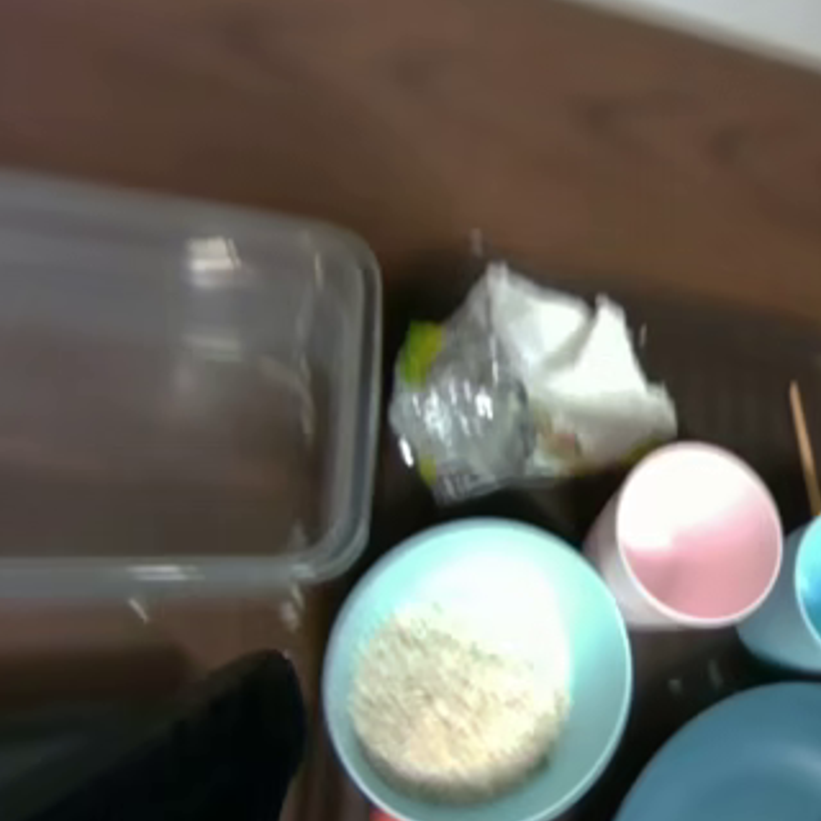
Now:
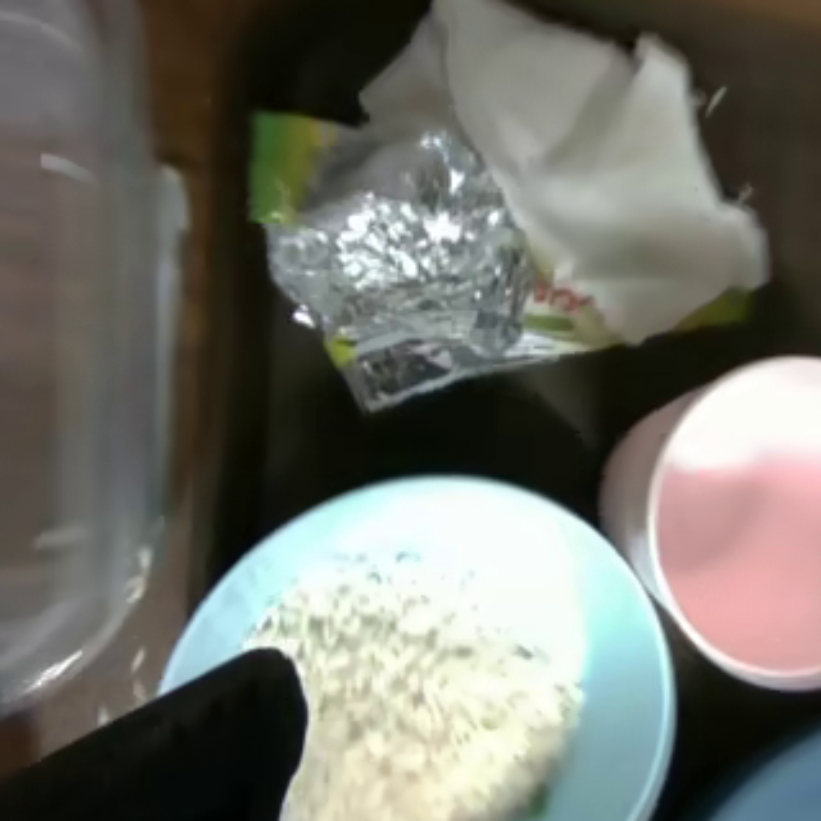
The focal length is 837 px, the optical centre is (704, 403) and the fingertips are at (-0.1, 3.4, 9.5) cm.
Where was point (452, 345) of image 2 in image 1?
[493, 467]
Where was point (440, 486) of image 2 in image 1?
[486, 530]
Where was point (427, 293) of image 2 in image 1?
[475, 435]
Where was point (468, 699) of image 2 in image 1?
[496, 687]
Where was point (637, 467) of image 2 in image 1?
[605, 529]
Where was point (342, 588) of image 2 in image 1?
[417, 615]
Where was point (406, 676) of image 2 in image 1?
[458, 667]
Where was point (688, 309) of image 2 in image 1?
[629, 443]
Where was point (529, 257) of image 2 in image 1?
[537, 416]
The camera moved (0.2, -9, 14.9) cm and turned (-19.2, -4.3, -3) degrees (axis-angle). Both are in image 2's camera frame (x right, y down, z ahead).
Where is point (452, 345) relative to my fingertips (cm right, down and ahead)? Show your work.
Same point in image 1: (493, 467)
Lens distortion: small
With the camera's turn undone = (493, 467) rotated by (19.2, 4.3, 3) degrees = (558, 173)
Parallax in y = 173 − 345 = -172 px
Pixels from centre = 173 − 403 = -230 px
Depth = (focal length × move down − pixels from centre × move ahead) ÷ parallax = (837 × (-9) − (-230) × 14.9) ÷ (-172) = (-7533 − (-3427)) ÷ (-172) = -4106 ÷ (-172) = 23.9 cm
Right of the camera = (x − centre x) × depth ÷ focal length = (452 − 704) × 23.9 ÷ 837 = -7.2 cm
Down from the camera = (y − centre y) × depth ÷ focal length = (345 − 403) × 23.9 ÷ 837 = -1.7 cm
From the fingertips = (right, down, depth) − fingertips = (-7.2, -1.7, 23.9) − (-0.1, 3.4, 9.5) = (-7.1, -5.1, 14.4) cm
Between the fingers? no
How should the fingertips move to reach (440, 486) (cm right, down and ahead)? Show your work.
Same point in image 1: (486, 530)
Lens distortion: small
With the camera's turn undone = (486, 530) rotated by (19.2, 4.3, 3) degrees = (552, 237)
Parallax in y = 237 − 486 = -249 px
Pixels from centre = 237 − 403 = -166 px
Depth = (focal length × move down − pixels from centre × move ahead) ÷ parallax = (837 × (-9) − (-166) × 14.9) ÷ (-249) = (-7533 − (-2473.4)) ÷ (-249) = -5059.6 ÷ (-249) = 20.3 cm
Right of the camera = (x − centre x) × depth ÷ focal length = (440 − 704) × 20.3 ÷ 837 = -6.4 cm
Down from the camera = (y − centre y) × depth ÷ focal length = (486 − 403) × 20.3 ÷ 837 = 2.0 cm
From the fingertips = (right, down, depth) − fingertips = (-6.4, 2.0, 20.3) − (-0.1, 3.4, 9.5) = (-6.3, -1.4, 10.8) cm
Between the fingers? no
